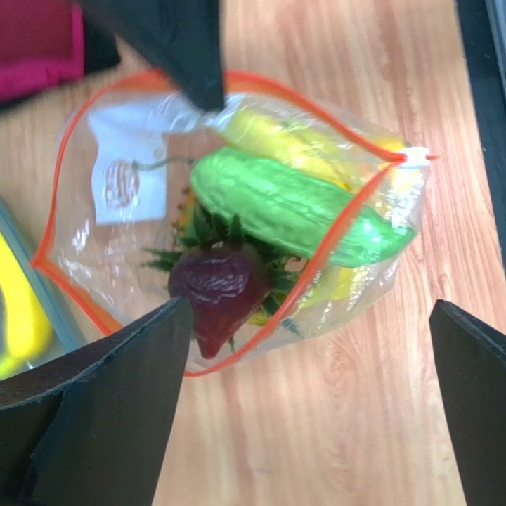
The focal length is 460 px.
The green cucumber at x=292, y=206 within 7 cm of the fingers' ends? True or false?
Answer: False.
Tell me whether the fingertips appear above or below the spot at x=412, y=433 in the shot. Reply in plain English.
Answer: In the shot, the fingertips are above the spot at x=412, y=433.
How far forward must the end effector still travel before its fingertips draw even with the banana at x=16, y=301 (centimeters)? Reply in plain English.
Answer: The gripper's remaining advance to be level with the banana at x=16, y=301 is 13.9 cm.
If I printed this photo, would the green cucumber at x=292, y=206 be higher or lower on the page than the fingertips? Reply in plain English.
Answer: The green cucumber at x=292, y=206 is higher in the photo.
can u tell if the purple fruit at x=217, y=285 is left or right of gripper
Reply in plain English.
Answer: From the hand's current position, the purple fruit at x=217, y=285 is to the left.
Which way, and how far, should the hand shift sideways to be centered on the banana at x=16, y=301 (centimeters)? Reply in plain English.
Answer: The arm's lateral step to align the jaws with the banana at x=16, y=301 is 25.9 cm left.
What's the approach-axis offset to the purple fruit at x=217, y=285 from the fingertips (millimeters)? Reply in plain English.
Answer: For the fingertips to be even with the purple fruit at x=217, y=285, the arm must advance 50 mm.
